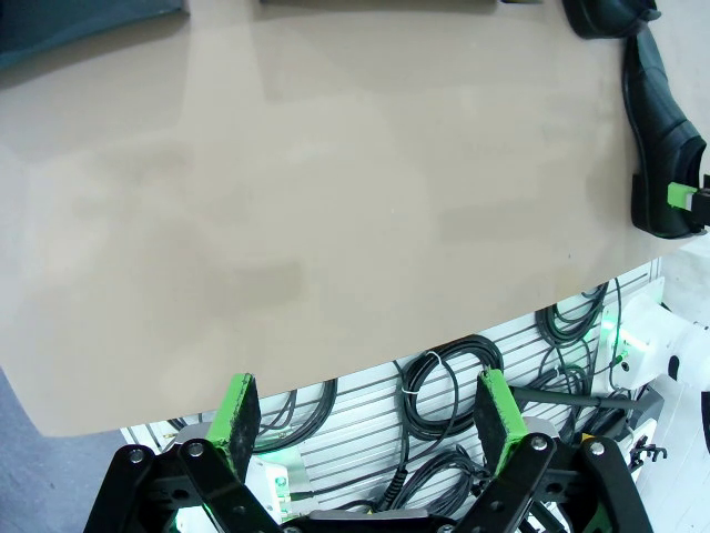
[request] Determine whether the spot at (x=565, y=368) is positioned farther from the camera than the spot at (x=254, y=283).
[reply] Yep.
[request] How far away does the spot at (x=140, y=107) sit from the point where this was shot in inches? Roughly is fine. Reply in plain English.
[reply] The depth of the spot at (x=140, y=107) is 10 inches.
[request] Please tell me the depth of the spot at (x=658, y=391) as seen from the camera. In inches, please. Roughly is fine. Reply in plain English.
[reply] In camera coordinates, the spot at (x=658, y=391) has a depth of 70 inches.
